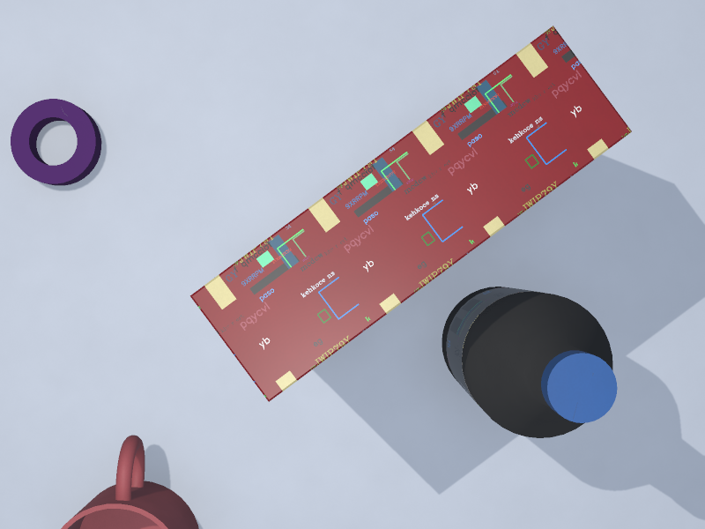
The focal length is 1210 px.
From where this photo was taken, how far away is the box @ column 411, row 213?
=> 53.8 cm
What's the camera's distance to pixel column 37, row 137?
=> 82.0 cm
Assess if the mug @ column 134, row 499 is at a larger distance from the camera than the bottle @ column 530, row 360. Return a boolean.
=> true
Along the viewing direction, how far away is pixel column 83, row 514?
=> 74.0 cm
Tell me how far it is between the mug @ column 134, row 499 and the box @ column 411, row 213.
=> 32.2 cm
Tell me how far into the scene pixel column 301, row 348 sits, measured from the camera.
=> 53.8 cm
